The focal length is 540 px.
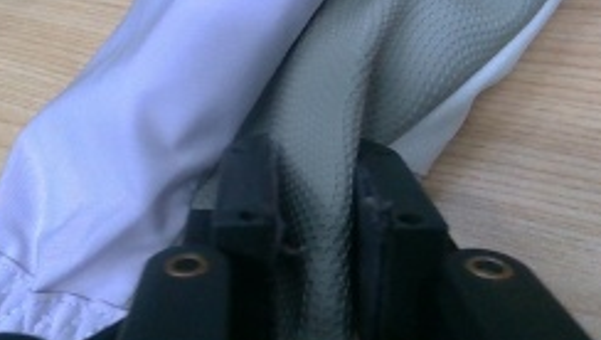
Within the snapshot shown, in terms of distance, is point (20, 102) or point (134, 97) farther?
point (20, 102)

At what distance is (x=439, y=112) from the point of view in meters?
0.109

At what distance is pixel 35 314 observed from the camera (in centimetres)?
11.0

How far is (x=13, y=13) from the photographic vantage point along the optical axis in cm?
19.4

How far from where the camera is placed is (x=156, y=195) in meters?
0.098

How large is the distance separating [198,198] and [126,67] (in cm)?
2.9

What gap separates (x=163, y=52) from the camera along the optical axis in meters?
0.094

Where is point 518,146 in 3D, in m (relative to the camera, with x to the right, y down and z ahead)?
(0.049, -0.005, 0.126)

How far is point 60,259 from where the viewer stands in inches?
4.15

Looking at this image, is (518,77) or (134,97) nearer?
(134,97)

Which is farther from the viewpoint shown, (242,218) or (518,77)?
(518,77)

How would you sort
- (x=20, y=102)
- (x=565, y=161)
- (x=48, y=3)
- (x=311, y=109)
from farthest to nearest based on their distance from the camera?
(x=48, y=3), (x=20, y=102), (x=565, y=161), (x=311, y=109)

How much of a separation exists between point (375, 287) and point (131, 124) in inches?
1.96

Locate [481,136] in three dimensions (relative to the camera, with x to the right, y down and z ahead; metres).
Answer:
(0.040, -0.007, 0.122)

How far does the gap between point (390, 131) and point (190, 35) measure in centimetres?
4.3

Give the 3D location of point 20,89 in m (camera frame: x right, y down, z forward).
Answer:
(-0.095, -0.027, 0.173)

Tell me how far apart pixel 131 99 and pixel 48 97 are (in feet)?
0.306

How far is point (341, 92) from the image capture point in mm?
99

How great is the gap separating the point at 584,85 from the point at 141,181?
0.340 ft

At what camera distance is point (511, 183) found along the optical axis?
0.123 meters

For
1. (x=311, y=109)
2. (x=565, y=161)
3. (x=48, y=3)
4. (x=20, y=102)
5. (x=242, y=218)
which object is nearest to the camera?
(x=242, y=218)

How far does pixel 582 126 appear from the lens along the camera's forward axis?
12.6 centimetres

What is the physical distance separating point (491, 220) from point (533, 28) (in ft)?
0.133
